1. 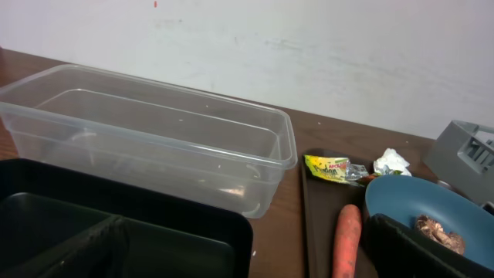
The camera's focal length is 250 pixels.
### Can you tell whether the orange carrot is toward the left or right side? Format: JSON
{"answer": "right"}

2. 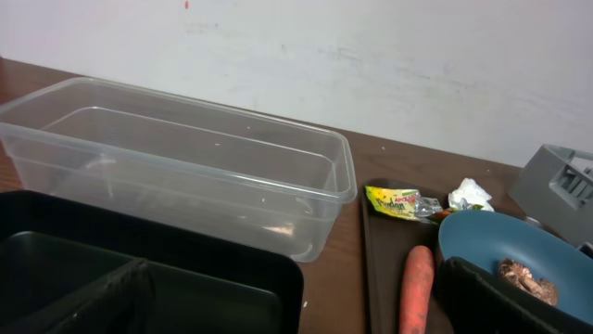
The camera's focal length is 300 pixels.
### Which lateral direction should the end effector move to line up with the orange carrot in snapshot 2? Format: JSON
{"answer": "right"}

